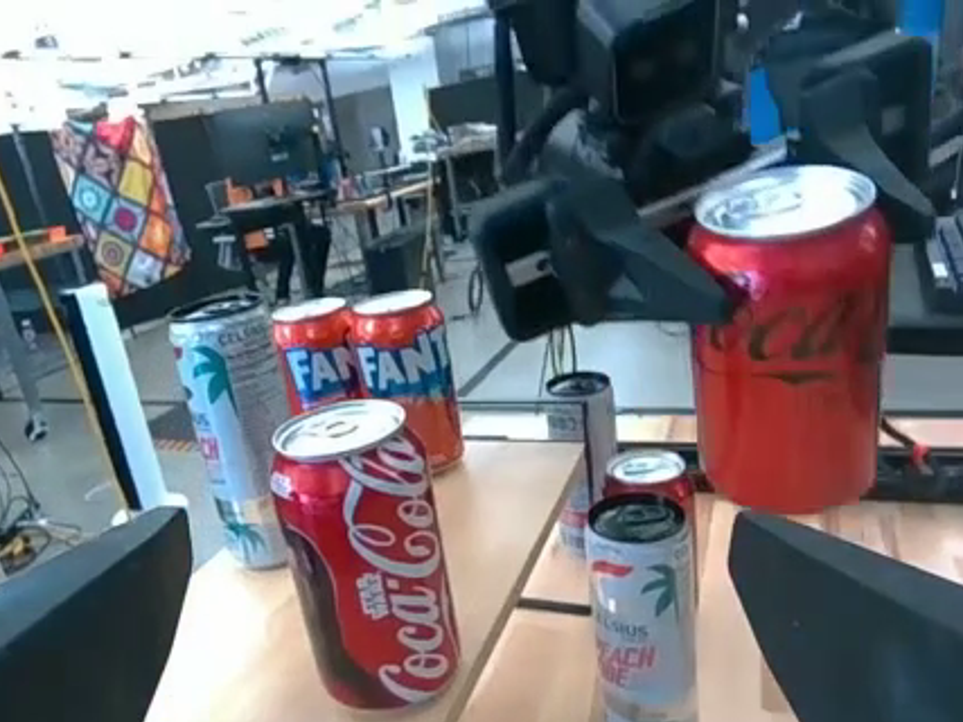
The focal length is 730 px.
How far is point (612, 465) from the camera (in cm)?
53.2
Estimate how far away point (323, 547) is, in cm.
27.6
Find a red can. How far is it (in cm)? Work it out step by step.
Position in the image: (398, 326)
Opposite edges: (365, 389), (452, 375)
Apparent size = √((452 − 365)² + (389 − 375)²) = 88 px
Physical size ≈ 5.9 cm
Depth = focal length × physical size / apparent size = 730 × 5.9 / 88 = 48.9 cm
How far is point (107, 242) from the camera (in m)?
5.432
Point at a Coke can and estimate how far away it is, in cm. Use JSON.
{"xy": [352, 465], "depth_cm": 26.8}
